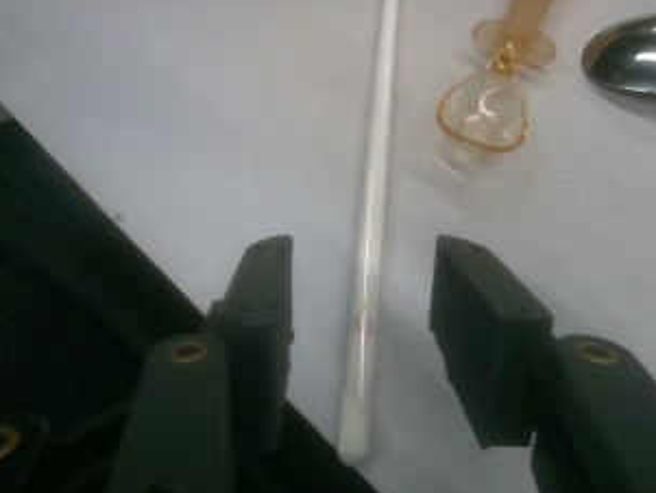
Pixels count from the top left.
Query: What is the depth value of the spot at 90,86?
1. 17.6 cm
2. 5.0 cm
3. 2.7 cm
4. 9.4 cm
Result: 1.
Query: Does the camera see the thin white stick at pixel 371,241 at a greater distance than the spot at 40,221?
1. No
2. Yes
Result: 1.
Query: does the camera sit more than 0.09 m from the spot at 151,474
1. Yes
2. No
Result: 2.
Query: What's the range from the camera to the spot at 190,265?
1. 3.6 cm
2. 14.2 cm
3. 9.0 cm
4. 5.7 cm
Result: 2.
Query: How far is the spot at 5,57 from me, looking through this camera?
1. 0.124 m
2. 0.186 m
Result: 2.
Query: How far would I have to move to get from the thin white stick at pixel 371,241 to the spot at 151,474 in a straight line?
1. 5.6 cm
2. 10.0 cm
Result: 2.
